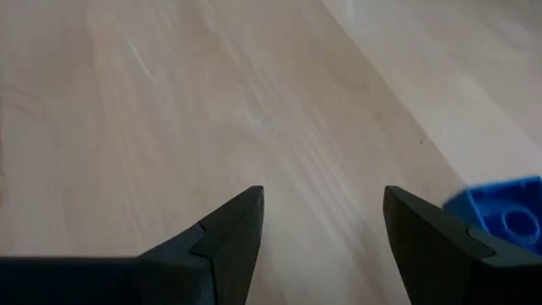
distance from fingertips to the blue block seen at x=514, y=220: 0.071 m
